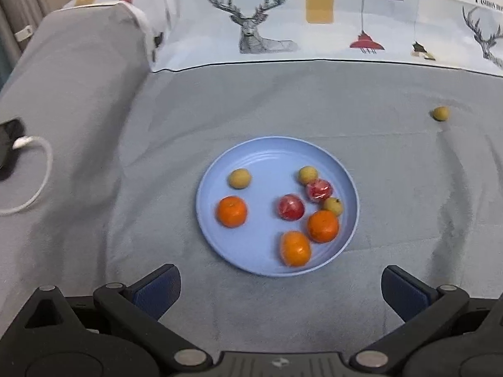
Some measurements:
For a two-finger grasp, how wide is the light blue plate at <274, 160>? Report lengths in cm. -> 19.8
How wide do my fingers need to spread to hold the small orange at <230, 210>? Report lengths in cm. -> 3.7
How far is the light blue plate at <274, 160> away from the small yellow fruit at <240, 179>? Report lengths in cm. -> 6.0
